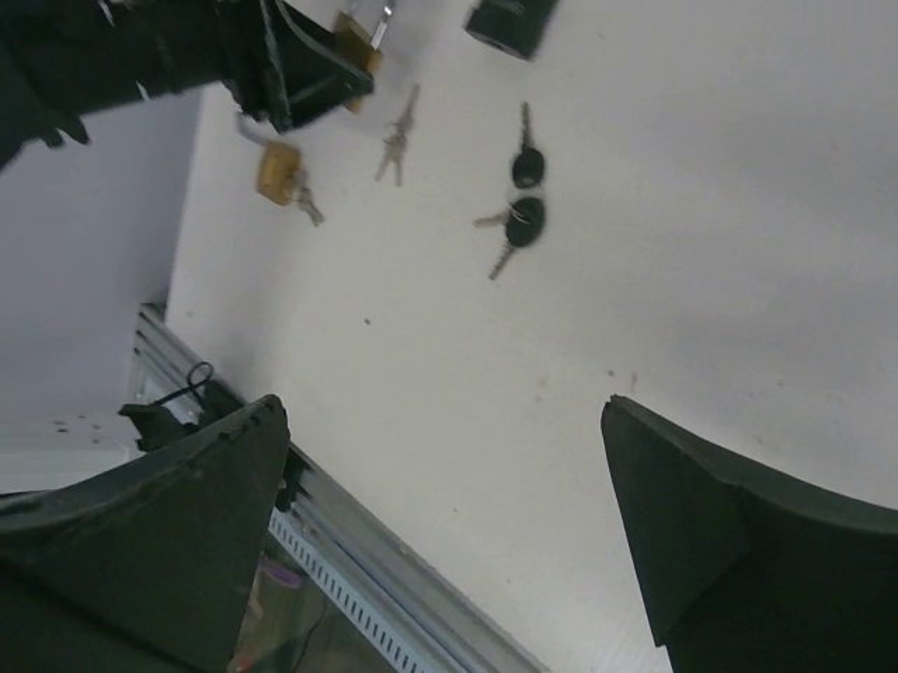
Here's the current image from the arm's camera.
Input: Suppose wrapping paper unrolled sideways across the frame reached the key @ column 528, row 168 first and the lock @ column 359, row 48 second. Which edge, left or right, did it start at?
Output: right
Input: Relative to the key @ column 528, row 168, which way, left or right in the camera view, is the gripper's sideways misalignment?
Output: left
